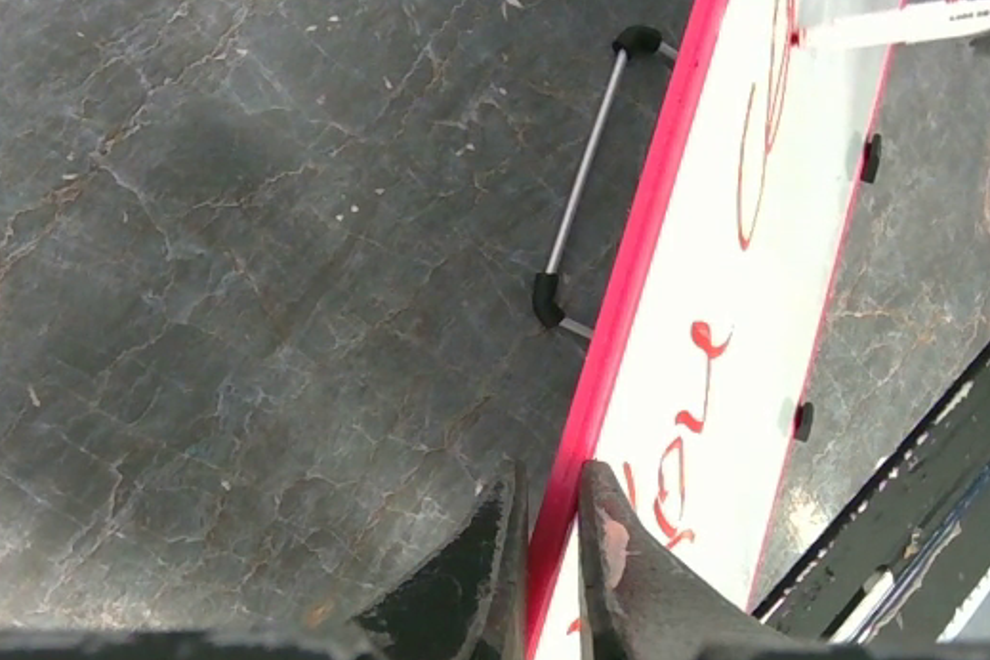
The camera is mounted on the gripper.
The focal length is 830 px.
**If this photo were printed on thin paper and viewed from the front, which side would the white marker at (958, 18) be on, left or right? Return JSON.**
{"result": "right"}

**In a left-right mirrored copy of this photo, which side shows the board at (710, 319), left or right? Return JSON.**
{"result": "left"}

